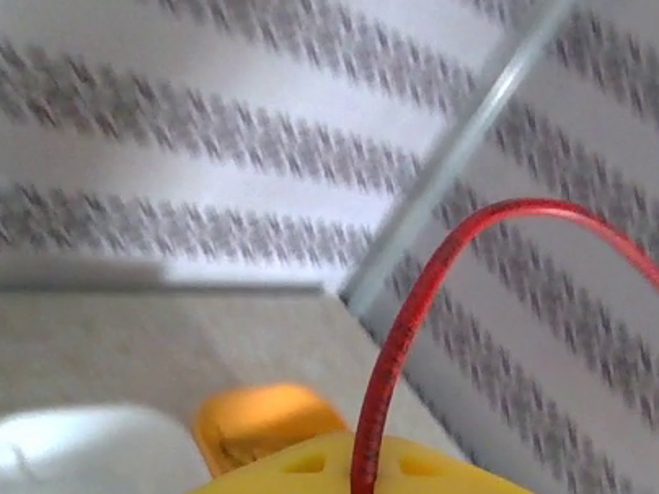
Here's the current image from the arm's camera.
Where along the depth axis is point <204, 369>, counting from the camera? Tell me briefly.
681 millimetres or so.
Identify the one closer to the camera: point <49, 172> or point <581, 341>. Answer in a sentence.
Point <49, 172> sits closer.
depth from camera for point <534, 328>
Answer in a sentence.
It's about 810 millimetres away.
